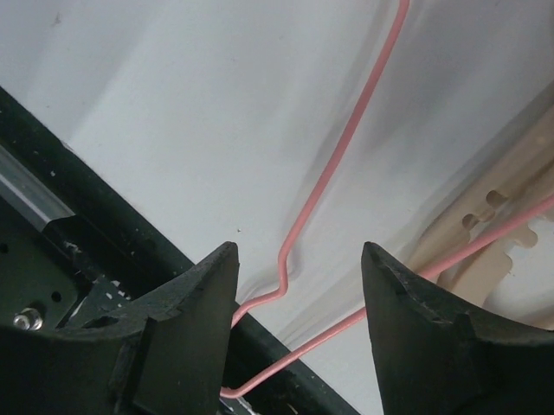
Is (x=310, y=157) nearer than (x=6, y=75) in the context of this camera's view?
Yes

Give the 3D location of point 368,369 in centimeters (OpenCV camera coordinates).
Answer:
(4.8, 8.6, 19.4)

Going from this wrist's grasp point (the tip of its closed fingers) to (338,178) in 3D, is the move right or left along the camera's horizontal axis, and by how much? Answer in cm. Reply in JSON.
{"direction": "right", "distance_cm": 2.1}

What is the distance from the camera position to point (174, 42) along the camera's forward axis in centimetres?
19.0

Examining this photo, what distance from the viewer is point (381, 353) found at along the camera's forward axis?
11.1 cm

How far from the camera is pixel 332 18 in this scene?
17.1cm

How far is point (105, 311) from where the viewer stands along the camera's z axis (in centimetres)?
21.9

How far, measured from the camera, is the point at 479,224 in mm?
166

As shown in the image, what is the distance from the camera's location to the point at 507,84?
0.158 meters

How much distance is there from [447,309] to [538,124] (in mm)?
120

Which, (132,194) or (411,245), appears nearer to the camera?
(411,245)

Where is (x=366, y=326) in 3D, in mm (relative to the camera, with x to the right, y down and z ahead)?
(47, 62, 190)

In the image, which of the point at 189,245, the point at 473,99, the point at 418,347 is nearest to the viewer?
the point at 418,347

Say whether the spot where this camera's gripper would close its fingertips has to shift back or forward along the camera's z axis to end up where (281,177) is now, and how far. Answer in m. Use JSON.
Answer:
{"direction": "forward", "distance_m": 0.039}

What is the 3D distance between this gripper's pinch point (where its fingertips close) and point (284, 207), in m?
0.045

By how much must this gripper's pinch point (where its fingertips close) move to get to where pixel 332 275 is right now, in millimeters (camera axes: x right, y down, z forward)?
(19, 18, 41)

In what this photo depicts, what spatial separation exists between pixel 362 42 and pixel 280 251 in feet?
0.353

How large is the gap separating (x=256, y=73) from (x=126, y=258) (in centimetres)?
13.1

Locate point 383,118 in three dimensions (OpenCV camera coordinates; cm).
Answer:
(5.1, -4.2, 17.3)

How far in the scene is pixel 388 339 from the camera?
102mm

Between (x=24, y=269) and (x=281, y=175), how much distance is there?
15.5cm

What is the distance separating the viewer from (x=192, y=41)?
0.188 m

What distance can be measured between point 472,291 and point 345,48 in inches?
4.97

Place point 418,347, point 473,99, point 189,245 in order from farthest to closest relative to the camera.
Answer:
point 189,245 > point 473,99 > point 418,347

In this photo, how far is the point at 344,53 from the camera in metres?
0.172

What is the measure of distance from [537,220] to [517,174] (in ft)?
0.086

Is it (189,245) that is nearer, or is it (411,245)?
(411,245)
